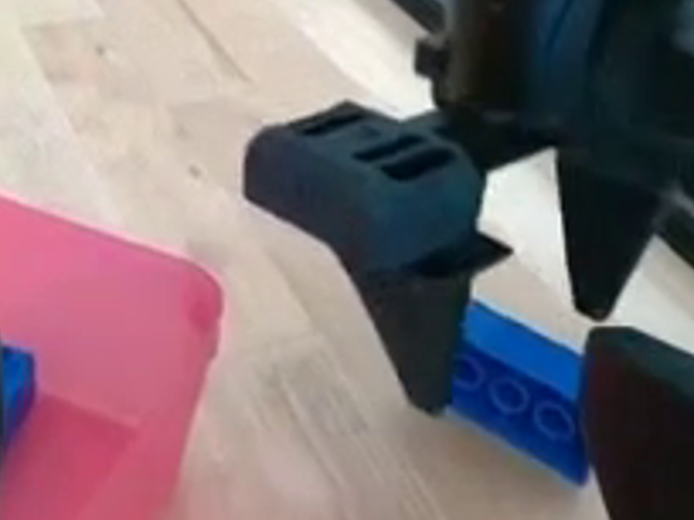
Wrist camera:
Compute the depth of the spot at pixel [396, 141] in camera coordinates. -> approx. 27.5 cm
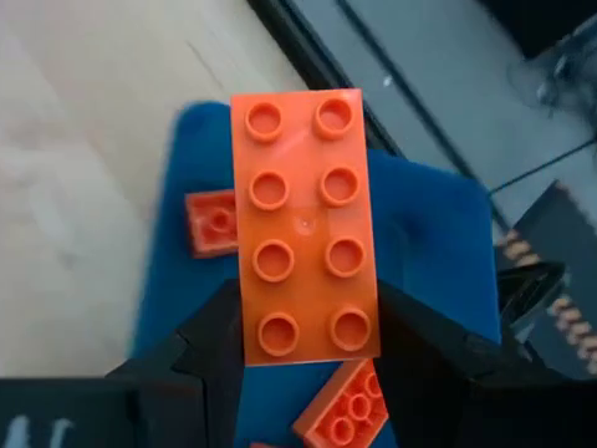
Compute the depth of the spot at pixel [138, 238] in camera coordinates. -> approx. 21.5 cm
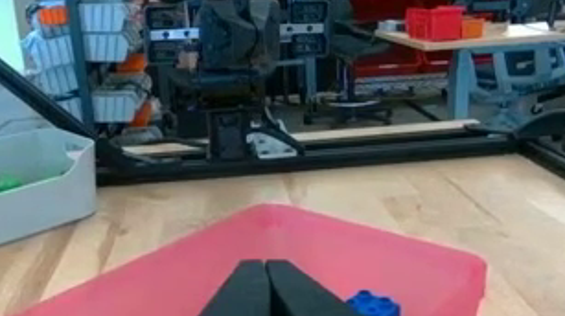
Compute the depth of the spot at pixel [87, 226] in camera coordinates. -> approx. 61.1 cm
